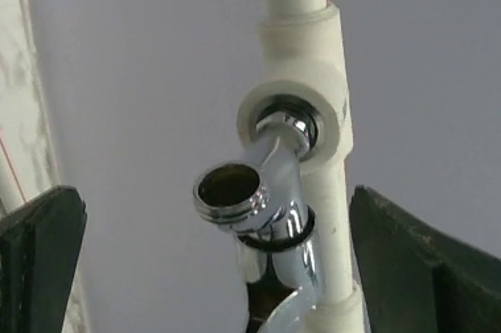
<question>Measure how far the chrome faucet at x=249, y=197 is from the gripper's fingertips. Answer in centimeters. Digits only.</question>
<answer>1.9</answer>
